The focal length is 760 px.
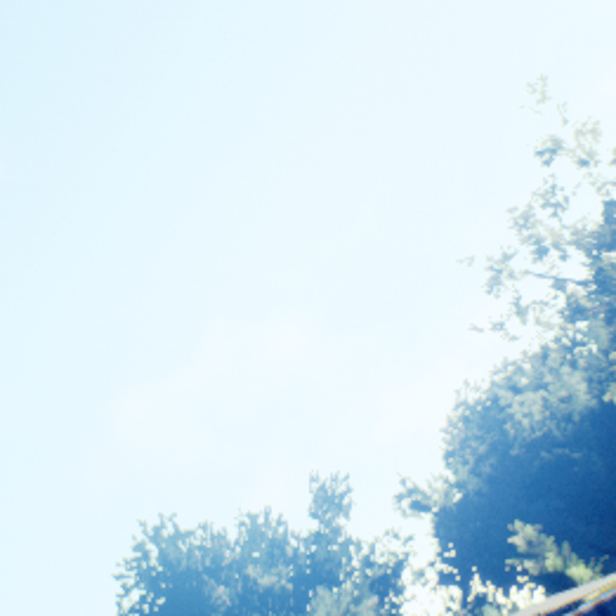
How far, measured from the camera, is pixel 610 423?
8214 centimetres

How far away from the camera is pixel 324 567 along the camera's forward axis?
174 ft

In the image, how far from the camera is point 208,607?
50.4m

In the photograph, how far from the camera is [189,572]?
169ft

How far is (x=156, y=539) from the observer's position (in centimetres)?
5567

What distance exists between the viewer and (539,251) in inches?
1433

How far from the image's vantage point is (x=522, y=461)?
8027cm
